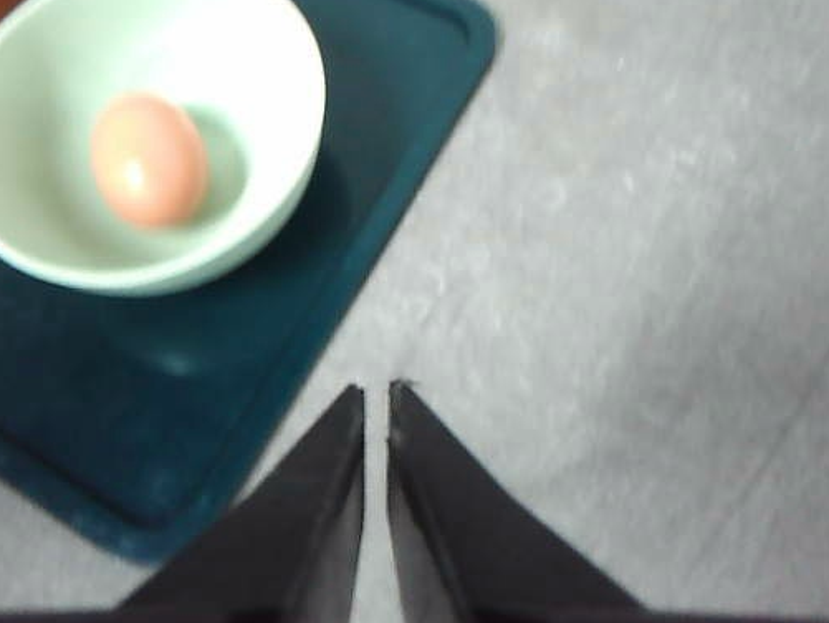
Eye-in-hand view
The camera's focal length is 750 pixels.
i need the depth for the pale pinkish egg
27.1 centimetres.
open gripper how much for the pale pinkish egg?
4.1 centimetres
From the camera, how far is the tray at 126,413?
Approximately 27.9 centimetres.
